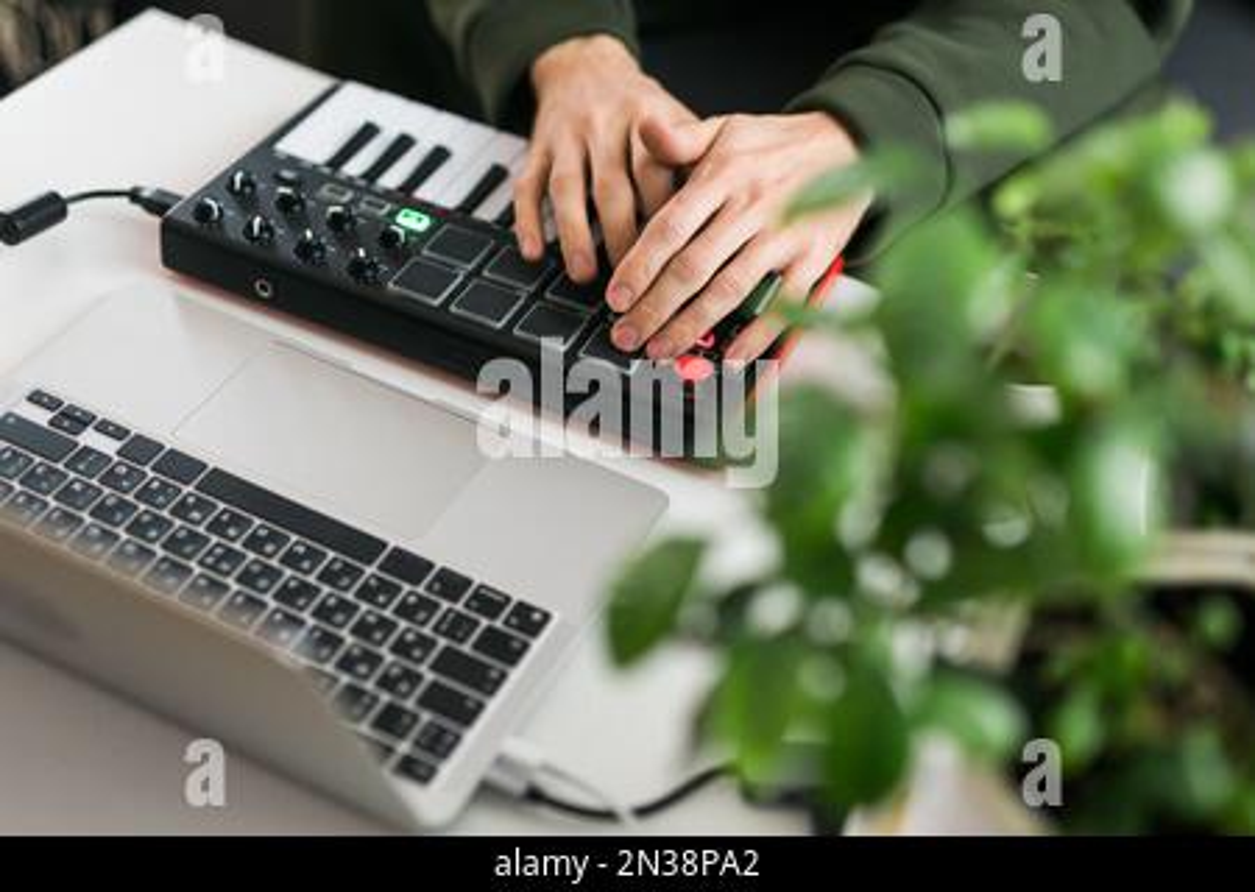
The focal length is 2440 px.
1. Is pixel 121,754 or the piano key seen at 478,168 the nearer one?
Pixel 121,754.
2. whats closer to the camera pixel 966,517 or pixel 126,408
Pixel 966,517.
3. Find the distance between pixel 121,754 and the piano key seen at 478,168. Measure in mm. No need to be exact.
378 mm.
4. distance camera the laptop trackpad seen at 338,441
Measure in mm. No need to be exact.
1131 mm.
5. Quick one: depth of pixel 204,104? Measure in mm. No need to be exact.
1325 mm.
